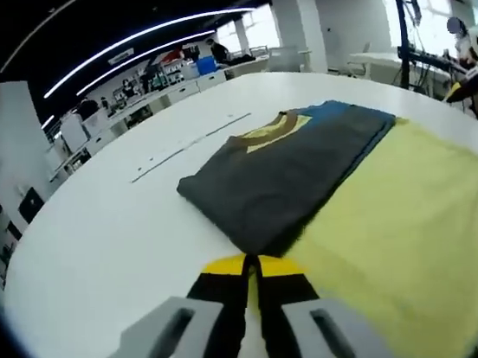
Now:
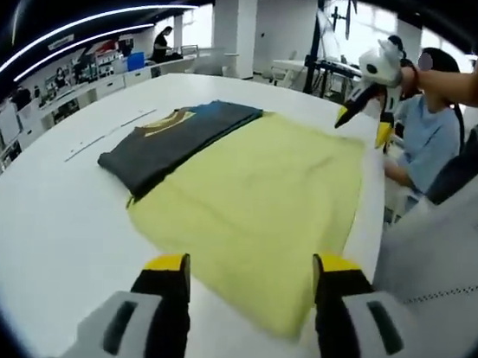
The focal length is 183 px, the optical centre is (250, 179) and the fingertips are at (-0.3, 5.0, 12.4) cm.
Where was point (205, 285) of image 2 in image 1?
out of view
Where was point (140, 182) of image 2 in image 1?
[269, 241]
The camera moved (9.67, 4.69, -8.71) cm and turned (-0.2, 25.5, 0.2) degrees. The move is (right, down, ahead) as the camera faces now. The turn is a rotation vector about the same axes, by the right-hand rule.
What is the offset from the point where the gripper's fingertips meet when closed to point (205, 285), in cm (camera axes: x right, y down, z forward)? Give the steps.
Same point in image 1: out of view, so can't triangulate
Estimated depth: about 13.5 cm
Right of the camera: about -3.8 cm
Down from the camera: about 9.1 cm
Offset = (right, down, depth) - fingertips = (-3.8, 9.1, 13.5) - (-0.3, 5.0, 12.4) = (-3.5, 4.1, 1.1) cm
Between the fingers? no
